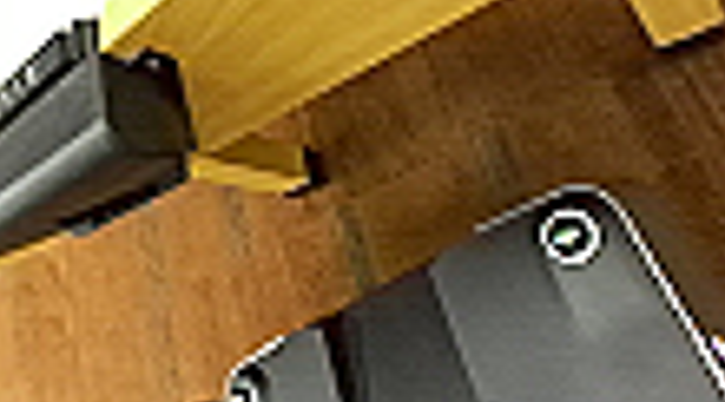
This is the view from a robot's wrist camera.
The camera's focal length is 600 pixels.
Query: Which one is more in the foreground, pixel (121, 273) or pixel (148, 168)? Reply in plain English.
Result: Closer: pixel (148, 168)
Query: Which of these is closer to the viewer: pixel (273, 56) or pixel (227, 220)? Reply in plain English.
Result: The closer one is pixel (273, 56).
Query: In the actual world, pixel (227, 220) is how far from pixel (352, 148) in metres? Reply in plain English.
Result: Close to 0.380 m.
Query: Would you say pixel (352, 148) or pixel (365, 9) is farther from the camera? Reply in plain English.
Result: Pixel (352, 148), I'd say.
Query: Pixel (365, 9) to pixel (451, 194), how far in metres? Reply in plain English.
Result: Around 0.749 m.
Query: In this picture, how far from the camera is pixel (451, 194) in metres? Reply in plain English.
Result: Roughly 1.011 m.
